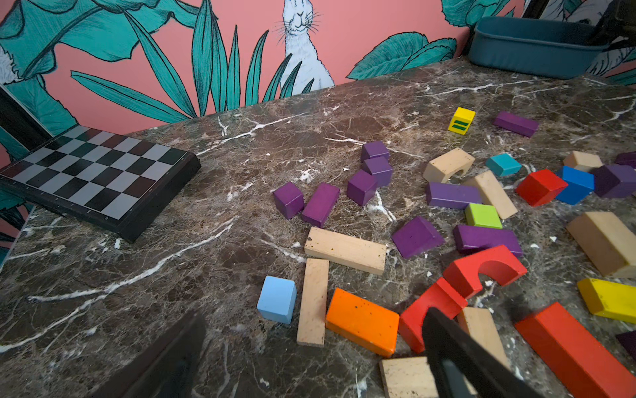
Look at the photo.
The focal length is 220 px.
### the surface at <393, 266> vs the surface at <350, 213>, which is further away
the surface at <350, 213>

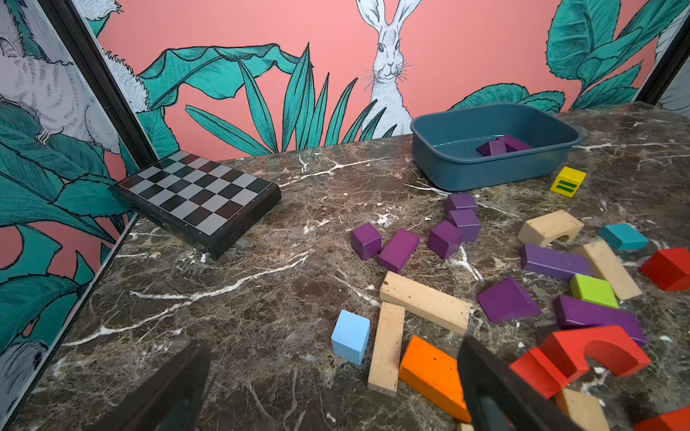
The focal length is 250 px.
### the surface at <35, 170> vs the surface at <276, 35>, which is further away
the surface at <276, 35>

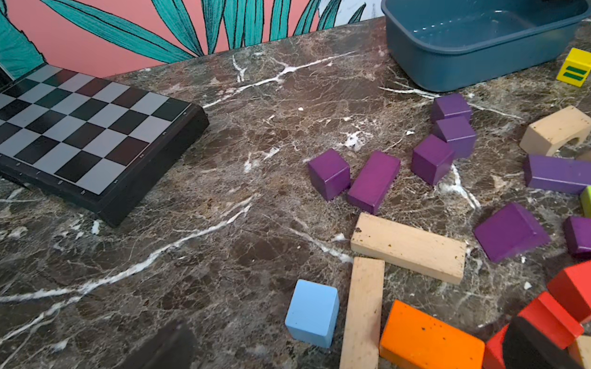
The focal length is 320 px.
### the surface at <384, 63> vs the surface at <563, 164>, which is further away
the surface at <384, 63>

